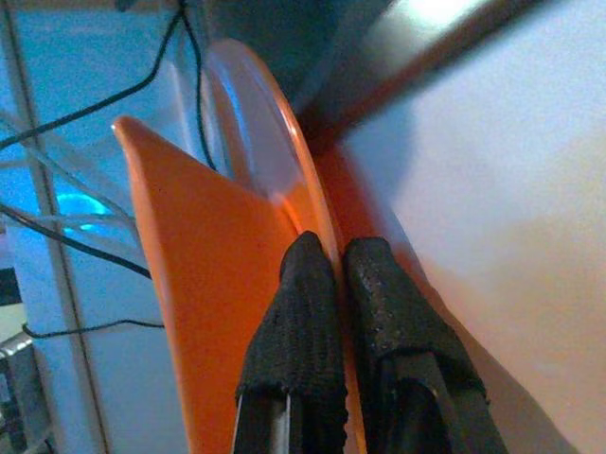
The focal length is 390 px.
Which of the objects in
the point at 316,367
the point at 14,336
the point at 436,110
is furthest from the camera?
the point at 14,336

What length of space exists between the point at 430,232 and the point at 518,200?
0.022 meters

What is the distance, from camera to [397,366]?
2.37 inches

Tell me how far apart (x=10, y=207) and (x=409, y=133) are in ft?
1.467

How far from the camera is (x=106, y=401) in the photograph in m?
0.431

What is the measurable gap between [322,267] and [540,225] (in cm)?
4.2

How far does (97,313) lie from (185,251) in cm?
36.7

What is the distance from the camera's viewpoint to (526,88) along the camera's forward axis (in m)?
0.065

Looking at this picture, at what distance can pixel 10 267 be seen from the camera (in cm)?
38.8

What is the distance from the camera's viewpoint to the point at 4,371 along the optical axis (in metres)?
0.380

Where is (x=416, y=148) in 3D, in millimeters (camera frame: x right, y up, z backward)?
(25, 19, -88)

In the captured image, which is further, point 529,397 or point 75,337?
point 75,337

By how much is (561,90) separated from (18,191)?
48.9cm

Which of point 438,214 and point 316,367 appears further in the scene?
point 438,214

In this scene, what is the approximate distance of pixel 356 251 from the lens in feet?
0.285

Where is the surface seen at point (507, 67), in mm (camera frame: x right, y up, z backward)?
(36, 29, -67)

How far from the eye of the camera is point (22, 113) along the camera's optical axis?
1.315ft

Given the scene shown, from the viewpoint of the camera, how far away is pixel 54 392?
1.340 ft

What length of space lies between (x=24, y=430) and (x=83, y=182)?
0.867 ft

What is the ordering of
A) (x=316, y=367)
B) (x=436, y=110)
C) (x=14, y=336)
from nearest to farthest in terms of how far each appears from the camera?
(x=316, y=367)
(x=436, y=110)
(x=14, y=336)

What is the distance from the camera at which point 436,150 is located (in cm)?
8.3

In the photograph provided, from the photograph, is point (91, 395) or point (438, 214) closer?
point (438, 214)

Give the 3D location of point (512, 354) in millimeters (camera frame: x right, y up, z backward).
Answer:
(40, -24, -75)
